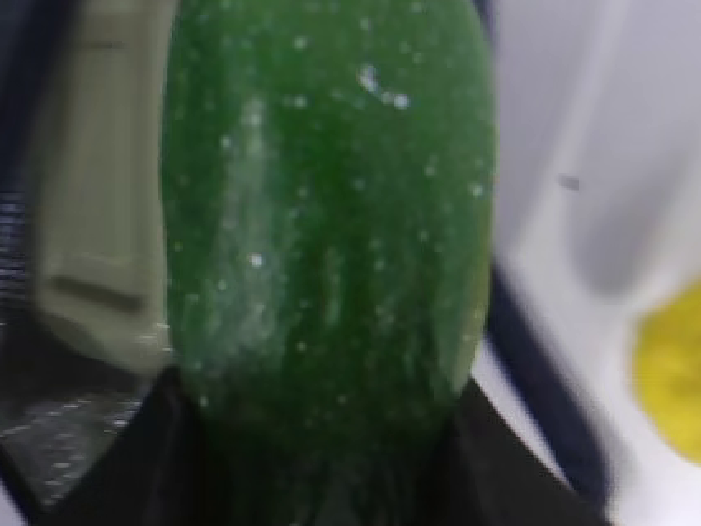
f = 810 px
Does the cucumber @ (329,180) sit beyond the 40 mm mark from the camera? yes
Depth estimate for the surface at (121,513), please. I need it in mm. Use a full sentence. In this image, the depth of the surface at (121,513) is roughly 78 mm.
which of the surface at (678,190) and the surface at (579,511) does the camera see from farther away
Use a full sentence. Ranking the surface at (678,190) and the surface at (579,511) by depth, the farther comes out as the surface at (678,190).
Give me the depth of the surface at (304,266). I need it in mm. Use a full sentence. Relative to the camera, the surface at (304,266) sits at a depth of 86 mm.
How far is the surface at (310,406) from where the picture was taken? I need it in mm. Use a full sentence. Measured from the camera, the surface at (310,406) is 91 mm away.
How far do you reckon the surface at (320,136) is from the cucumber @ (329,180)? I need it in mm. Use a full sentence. The distance from the surface at (320,136) to the cucumber @ (329,180) is 5 mm.
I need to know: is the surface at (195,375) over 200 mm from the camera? no
